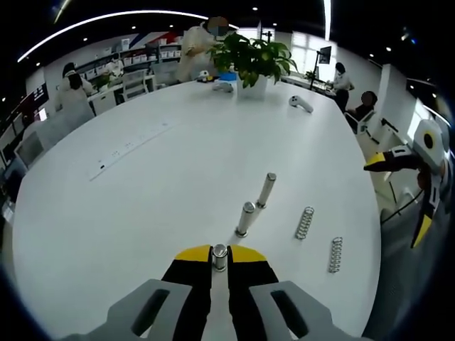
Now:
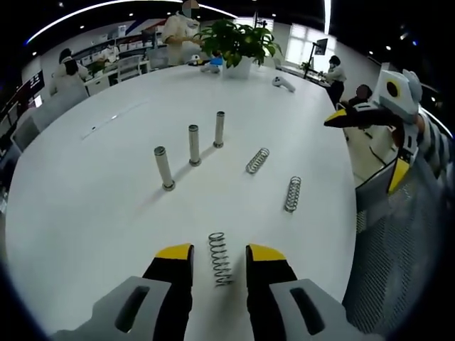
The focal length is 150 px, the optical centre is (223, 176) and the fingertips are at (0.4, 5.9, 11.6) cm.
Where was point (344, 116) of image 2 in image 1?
[383, 162]
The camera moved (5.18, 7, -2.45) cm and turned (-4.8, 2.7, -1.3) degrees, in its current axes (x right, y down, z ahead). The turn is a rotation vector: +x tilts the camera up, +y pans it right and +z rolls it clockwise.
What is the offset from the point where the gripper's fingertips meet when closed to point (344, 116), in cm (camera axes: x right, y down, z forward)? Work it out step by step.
Match in image 1: (383, 162)
Lens distortion: too large to triangulate
Depth by eye ≈ 17.0 cm
Right of the camera ≈ 19.7 cm
Down from the camera ≈ -9.8 cm
From the fingertips = (right, down, depth) - fingertips = (19.7, -9.8, 17.0) - (0.4, 5.9, 11.6) = (19.3, -15.7, 5.4) cm
Is that point where the fingertips would close? no
